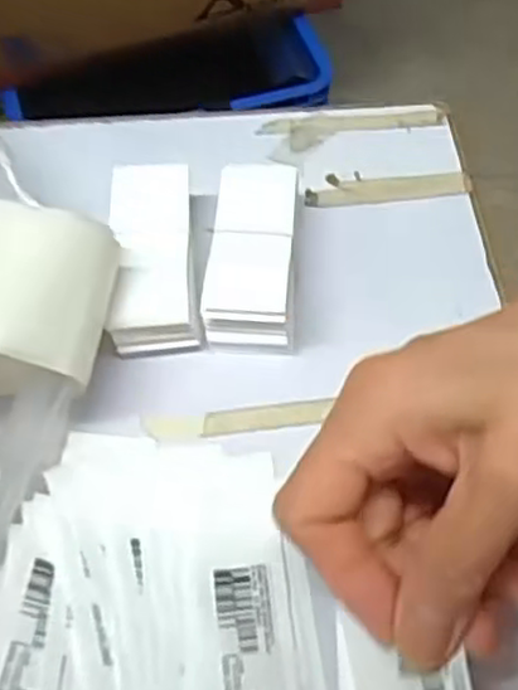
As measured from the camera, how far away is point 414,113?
0.394 m

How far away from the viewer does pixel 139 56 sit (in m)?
1.045

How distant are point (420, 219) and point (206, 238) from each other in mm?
95

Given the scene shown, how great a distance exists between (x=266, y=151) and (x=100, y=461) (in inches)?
6.49

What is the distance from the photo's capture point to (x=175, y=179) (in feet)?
1.134

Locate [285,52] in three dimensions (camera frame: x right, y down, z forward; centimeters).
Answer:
(3.7, -41.0, 112.9)

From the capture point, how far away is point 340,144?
0.385m

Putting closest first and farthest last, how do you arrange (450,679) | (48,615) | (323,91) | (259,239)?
(450,679) → (48,615) → (259,239) → (323,91)

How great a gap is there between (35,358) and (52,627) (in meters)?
0.079

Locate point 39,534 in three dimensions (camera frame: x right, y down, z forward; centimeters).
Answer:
(-6.7, 5.8, 28.0)

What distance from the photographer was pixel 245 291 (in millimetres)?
311

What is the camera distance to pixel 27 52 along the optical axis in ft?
3.291

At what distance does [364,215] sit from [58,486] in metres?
0.170

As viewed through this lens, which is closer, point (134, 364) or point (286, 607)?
point (286, 607)

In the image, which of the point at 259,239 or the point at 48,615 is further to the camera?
the point at 259,239

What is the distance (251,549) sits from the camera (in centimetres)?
28.6

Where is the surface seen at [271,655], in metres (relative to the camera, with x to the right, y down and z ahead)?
(0.005, 0.094, 0.273)

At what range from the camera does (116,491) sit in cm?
29.2

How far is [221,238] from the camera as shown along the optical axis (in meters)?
0.328

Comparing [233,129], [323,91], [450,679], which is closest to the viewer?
[450,679]

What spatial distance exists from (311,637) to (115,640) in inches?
2.38

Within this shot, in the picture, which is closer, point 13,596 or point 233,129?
point 13,596

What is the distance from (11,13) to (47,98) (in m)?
0.113
